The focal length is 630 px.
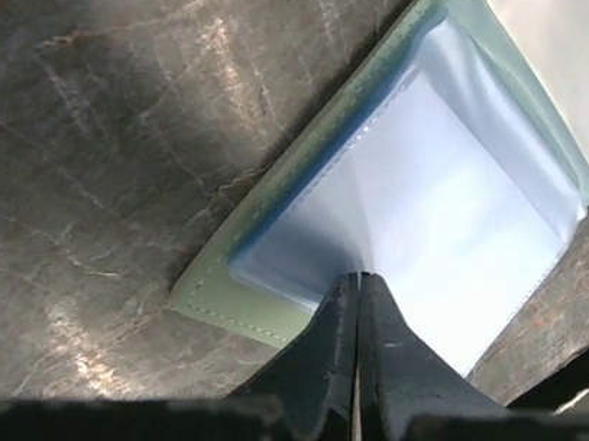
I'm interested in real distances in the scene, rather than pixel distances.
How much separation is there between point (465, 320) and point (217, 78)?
0.346 ft

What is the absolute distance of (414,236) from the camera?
6.03 inches

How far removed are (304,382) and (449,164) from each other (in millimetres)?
79

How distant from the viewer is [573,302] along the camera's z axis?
22.4 cm

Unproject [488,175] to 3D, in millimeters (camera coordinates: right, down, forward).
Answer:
(49, -11, 154)

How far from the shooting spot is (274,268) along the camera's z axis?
0.143 meters

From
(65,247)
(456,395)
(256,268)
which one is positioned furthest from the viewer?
(256,268)

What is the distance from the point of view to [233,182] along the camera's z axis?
0.129m

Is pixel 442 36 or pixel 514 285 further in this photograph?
pixel 514 285

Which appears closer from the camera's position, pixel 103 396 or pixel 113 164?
pixel 113 164

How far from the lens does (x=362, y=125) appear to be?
0.430ft

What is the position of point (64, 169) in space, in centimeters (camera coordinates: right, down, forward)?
(-3.9, -0.9, 11.2)

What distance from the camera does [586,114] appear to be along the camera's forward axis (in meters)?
0.157

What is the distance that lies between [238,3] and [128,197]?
41mm

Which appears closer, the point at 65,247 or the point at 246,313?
the point at 65,247

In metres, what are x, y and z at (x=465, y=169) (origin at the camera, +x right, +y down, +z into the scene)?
(0.042, -0.012, 0.149)

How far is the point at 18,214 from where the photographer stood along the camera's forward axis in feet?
0.370

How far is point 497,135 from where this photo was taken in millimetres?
148

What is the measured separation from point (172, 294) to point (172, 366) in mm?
22

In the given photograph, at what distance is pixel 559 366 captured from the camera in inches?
9.78

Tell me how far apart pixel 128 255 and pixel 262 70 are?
0.146ft

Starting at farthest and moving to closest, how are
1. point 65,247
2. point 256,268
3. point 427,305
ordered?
point 427,305 > point 256,268 > point 65,247

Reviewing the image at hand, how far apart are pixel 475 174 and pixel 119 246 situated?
0.084 meters
